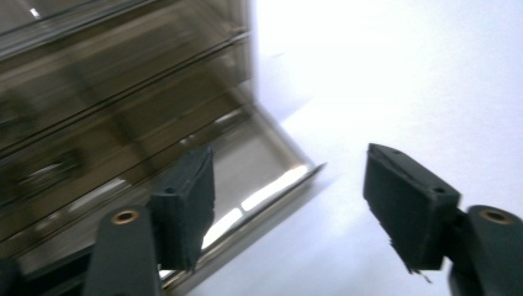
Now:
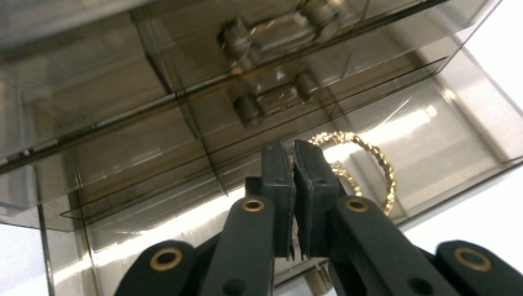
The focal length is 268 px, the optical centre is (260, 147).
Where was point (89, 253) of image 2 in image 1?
out of view
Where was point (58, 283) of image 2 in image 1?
out of view
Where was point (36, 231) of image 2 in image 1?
out of view
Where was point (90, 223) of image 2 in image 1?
out of view
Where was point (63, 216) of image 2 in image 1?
out of view
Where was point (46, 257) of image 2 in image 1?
out of view
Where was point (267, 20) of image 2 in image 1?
out of view
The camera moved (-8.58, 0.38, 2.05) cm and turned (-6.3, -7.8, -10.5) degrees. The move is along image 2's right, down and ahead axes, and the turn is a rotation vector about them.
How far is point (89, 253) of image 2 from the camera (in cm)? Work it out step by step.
Match in image 1: out of view, so can't triangulate
Depth by eye ≈ 13.3 cm
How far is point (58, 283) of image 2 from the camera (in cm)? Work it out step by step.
Match in image 1: out of view, so can't triangulate
Depth by eye ≈ 12.7 cm
